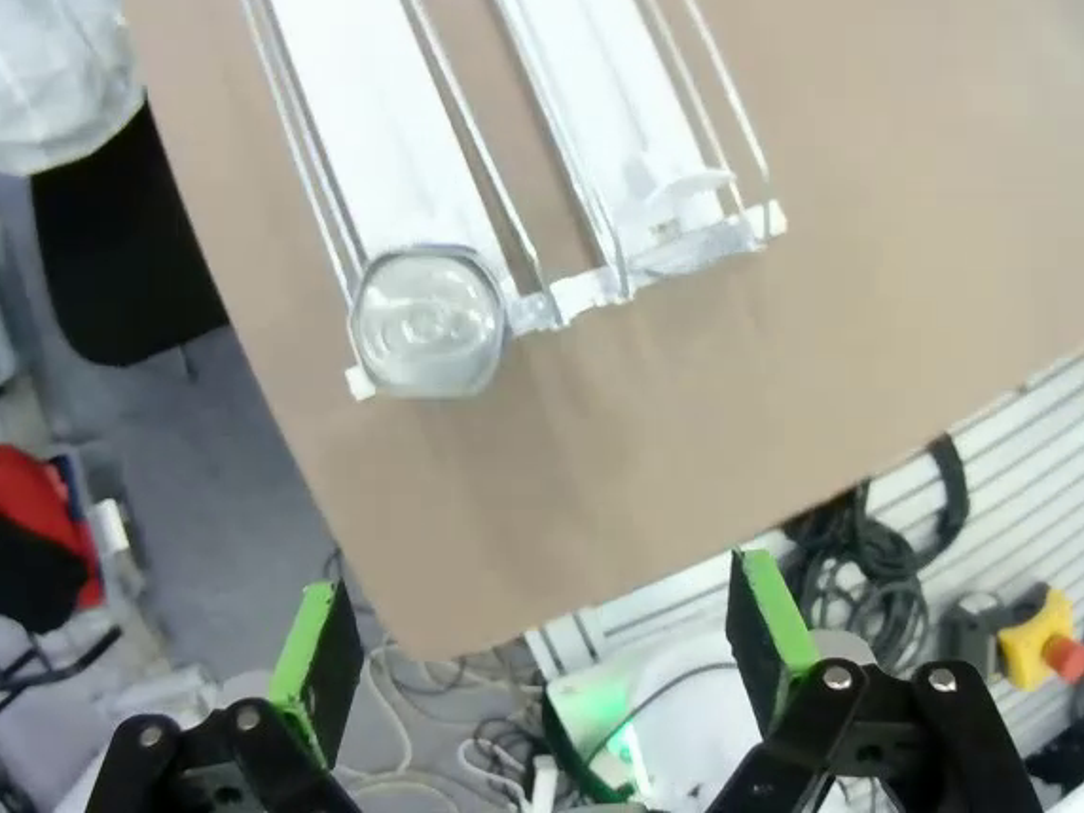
Edge to edge, the Pocari Sweat can spans 50 millimetres.
When the dispenser and the Pocari Sweat can are compared by distance to the camera, the closer is the Pocari Sweat can.
